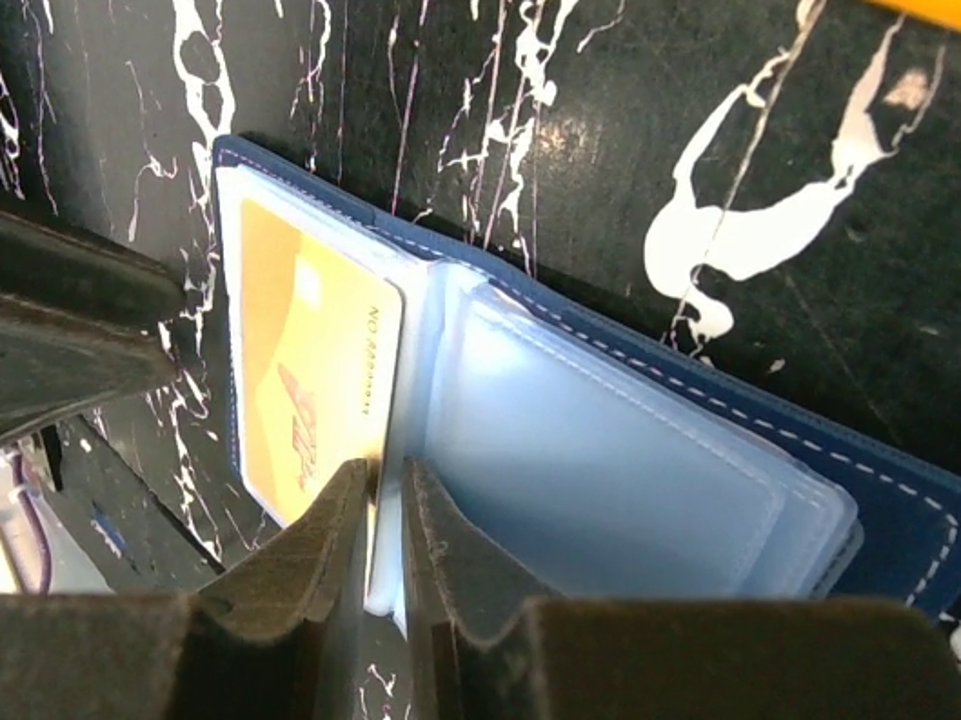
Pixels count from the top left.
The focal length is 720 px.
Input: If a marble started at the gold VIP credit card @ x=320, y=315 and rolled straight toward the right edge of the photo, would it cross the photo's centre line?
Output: yes
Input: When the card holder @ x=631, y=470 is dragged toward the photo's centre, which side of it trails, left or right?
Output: right
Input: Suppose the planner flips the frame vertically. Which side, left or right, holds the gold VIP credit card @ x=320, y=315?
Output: left
